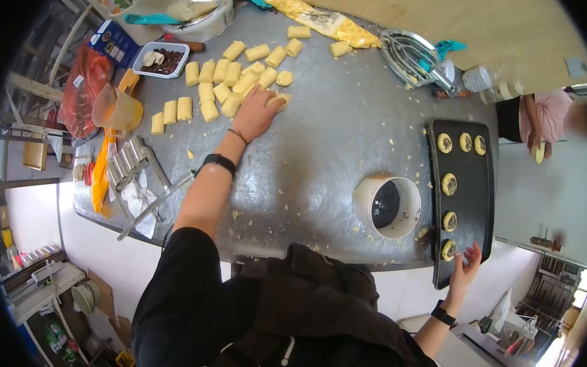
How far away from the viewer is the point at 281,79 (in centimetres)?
47.3

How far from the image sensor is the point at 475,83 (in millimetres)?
535

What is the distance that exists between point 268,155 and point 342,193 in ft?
0.713

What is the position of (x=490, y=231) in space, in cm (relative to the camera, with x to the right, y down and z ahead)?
(85.6, 20.2, 58.8)

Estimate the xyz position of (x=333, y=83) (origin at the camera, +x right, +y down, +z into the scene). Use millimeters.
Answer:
(109, -278, 530)

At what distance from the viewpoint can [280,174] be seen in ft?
1.737

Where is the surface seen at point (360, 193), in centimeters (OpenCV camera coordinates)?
(17.1, 2.6, 52.1)

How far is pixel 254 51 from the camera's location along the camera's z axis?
1.560 feet

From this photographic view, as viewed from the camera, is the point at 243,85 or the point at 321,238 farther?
the point at 321,238

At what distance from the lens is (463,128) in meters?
0.574

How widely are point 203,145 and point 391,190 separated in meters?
0.522

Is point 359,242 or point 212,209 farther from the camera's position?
point 359,242

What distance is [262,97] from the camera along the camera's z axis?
0.438m

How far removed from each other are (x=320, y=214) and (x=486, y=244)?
797 mm

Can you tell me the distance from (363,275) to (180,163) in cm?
55.7

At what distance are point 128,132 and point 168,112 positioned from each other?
16.4cm

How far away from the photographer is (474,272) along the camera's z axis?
31.3 cm

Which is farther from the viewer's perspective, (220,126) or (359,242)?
(359,242)

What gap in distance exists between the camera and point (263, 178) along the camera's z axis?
52.7 cm

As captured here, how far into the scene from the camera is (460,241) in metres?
0.588

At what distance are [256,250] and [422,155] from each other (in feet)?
1.880
